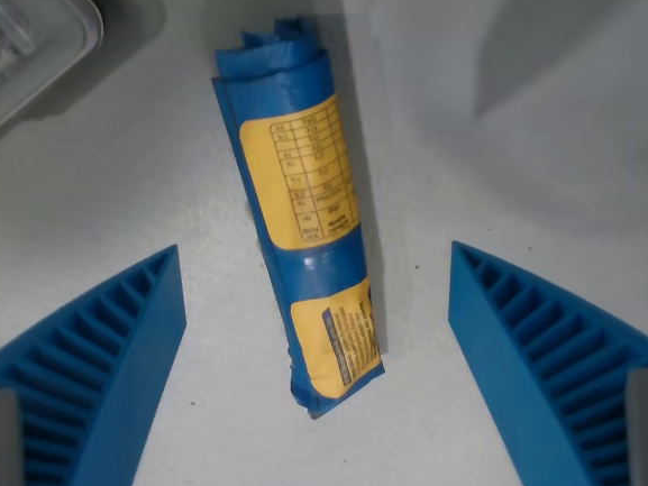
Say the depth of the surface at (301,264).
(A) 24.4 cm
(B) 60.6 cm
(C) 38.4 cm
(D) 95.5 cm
(A)
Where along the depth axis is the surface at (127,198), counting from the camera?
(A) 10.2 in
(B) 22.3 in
(A)
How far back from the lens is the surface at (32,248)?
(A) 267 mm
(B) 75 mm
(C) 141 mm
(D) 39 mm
(A)
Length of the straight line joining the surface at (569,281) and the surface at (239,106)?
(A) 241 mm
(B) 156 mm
(B)
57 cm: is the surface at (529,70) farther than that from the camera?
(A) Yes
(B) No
(B)
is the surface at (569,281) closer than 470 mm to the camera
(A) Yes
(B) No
(A)
